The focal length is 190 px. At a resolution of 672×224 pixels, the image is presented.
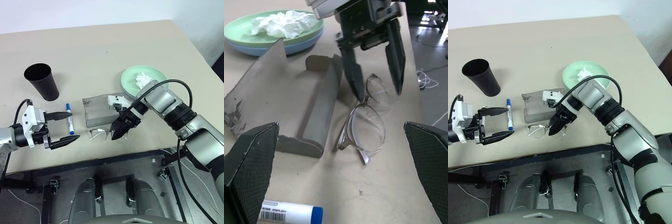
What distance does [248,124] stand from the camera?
6.36 inches

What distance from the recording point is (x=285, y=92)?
0.711ft

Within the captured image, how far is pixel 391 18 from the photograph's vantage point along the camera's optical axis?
18.2 centimetres

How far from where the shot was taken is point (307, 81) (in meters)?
0.229

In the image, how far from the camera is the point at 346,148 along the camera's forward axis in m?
0.172

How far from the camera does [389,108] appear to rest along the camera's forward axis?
207 mm

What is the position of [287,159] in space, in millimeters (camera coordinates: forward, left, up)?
(156, 41, -41)

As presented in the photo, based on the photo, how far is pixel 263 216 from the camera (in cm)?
11.6

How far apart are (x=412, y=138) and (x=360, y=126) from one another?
94mm

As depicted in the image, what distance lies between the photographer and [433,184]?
7.6 centimetres

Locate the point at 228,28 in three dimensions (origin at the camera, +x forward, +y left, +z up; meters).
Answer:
(0.294, 0.179, 0.140)

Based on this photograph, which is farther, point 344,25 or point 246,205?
point 344,25

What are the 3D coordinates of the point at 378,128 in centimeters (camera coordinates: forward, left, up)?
(18.9, -4.3, -1.7)

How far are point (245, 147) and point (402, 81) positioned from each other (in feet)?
0.545

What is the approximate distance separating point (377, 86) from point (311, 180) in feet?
0.432

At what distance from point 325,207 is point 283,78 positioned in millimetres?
159

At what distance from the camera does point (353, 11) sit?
0.181 metres

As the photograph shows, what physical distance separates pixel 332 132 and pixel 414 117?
0.299 feet

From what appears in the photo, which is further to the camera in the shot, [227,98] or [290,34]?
[290,34]

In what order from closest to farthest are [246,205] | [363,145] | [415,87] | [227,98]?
[246,205], [227,98], [363,145], [415,87]

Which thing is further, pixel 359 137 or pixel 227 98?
pixel 359 137

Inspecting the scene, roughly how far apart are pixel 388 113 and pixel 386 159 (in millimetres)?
55

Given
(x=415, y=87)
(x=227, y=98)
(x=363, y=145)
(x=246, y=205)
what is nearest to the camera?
(x=246, y=205)
